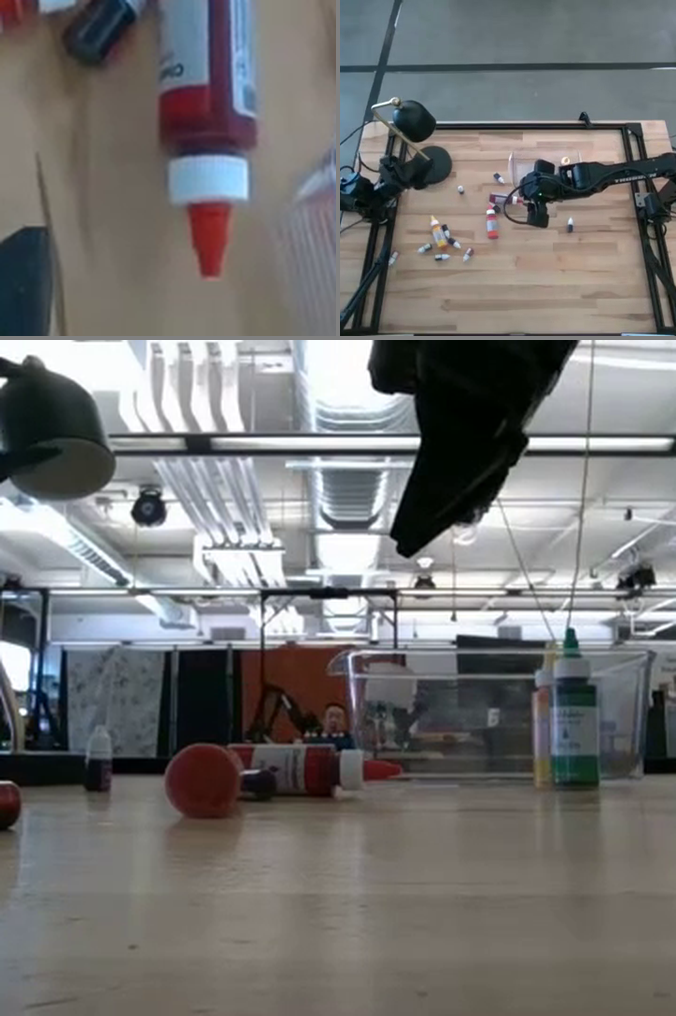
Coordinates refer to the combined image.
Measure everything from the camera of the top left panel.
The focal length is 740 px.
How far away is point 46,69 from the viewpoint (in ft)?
0.865

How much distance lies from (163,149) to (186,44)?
3.7 centimetres

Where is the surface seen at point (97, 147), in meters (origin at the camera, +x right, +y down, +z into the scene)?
(-0.025, -0.007, 0.262)

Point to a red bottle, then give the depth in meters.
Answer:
(202, 31), 0.250 meters

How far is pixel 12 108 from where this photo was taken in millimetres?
258

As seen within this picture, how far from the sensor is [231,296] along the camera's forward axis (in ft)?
0.860

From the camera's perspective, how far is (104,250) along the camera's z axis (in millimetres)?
256

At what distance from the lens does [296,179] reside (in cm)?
27.5

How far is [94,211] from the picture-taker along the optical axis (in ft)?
0.845

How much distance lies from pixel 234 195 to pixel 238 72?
4.1 centimetres

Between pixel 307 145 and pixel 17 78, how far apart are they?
109 millimetres

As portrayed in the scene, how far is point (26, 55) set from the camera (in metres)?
0.263

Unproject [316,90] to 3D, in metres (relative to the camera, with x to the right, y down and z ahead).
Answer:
(0.056, -0.030, 0.283)

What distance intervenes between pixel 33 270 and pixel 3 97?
0.578ft

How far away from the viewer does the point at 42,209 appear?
0.254 metres
